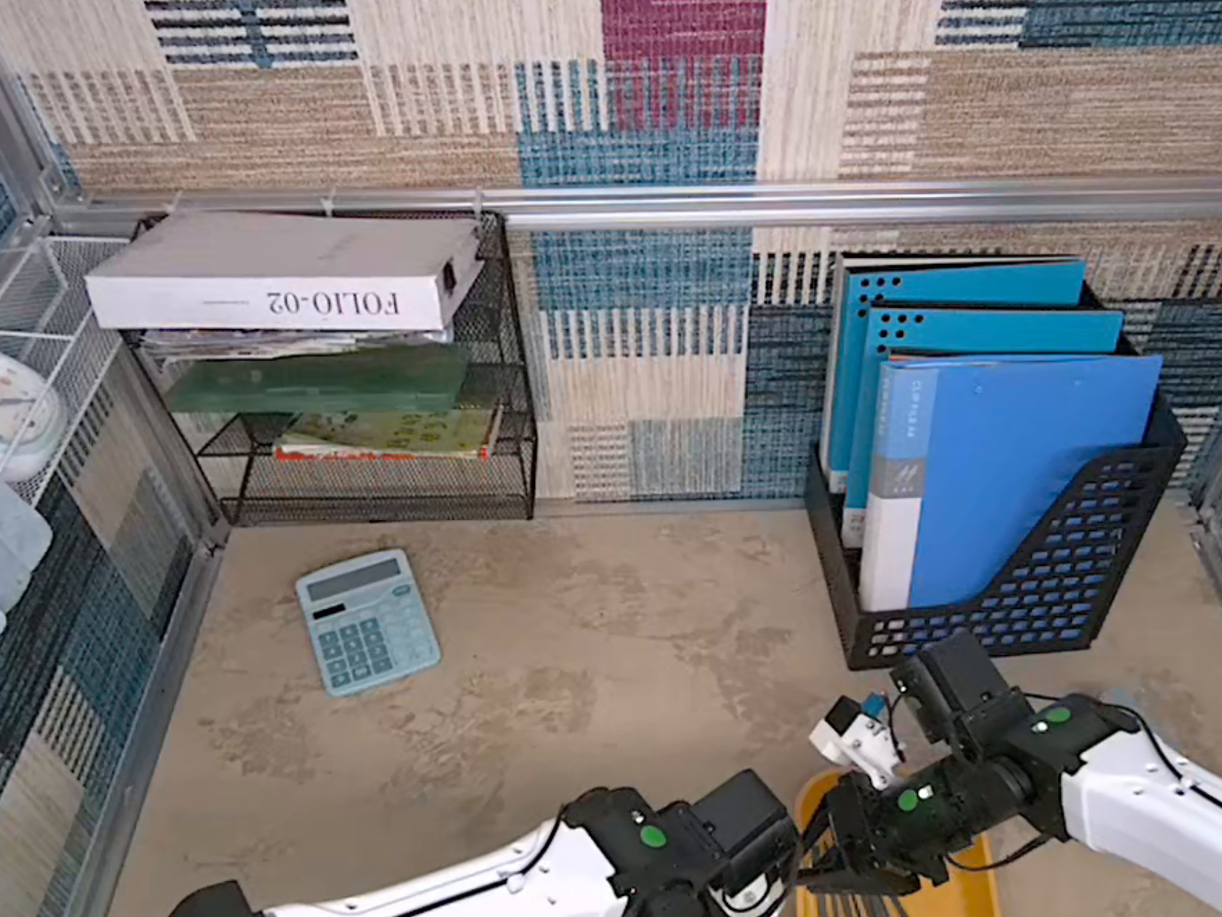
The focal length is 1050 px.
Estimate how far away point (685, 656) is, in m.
1.100
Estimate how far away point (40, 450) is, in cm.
77.4
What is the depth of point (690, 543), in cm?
120.5
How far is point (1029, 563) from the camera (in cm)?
98.7
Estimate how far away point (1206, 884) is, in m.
0.542
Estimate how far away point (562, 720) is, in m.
1.052
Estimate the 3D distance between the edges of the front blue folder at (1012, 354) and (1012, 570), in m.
0.199
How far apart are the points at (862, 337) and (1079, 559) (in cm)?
29.2
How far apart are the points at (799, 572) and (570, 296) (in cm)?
38.3
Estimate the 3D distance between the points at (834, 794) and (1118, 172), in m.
0.637
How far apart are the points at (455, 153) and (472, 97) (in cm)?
5.6
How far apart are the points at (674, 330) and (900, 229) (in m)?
0.246
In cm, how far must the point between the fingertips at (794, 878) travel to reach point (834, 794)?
8.7
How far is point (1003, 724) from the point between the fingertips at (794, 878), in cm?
21.5
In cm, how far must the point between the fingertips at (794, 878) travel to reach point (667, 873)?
26.1
